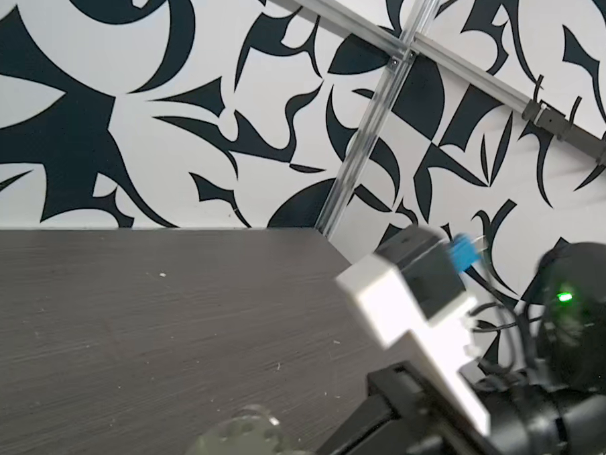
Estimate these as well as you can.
(1) Report the depth value at the surface at 428,216. (Unit: centimetres) Digits only.
Solution: 91.3
(2) By how much does the camera's distance to the surface at 305,291 exceed its distance to the surface at 105,292 in centimetres? Digits only.
Solution: 17.0
(3) Depth to the surface at 578,187, please. (Unit: centimetres) Digits only.
Solution: 69.0
(4) distance from camera to the surface at 428,211 in centimetres? Digits only.
Solution: 91.3
(5) The surface at 563,24 is less than 200 centimetres from camera, true?
Solution: yes
(6) How far off is the surface at 428,211 from the surface at 105,292 in centimetres? Digits only.
Solution: 57.4
(7) the depth at the surface at 210,241 in centimetres? Digits only.
Solution: 85.3
